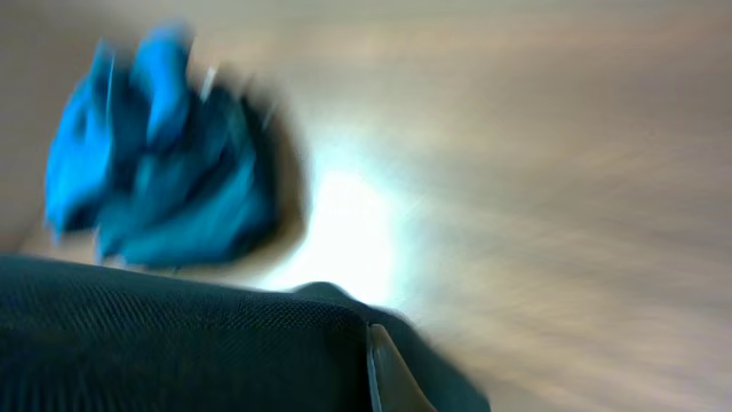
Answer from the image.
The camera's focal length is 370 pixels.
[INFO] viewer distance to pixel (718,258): 279 millimetres.
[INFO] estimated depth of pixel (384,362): 71 millimetres.
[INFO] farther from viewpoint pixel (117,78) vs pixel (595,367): Pixel (117,78).
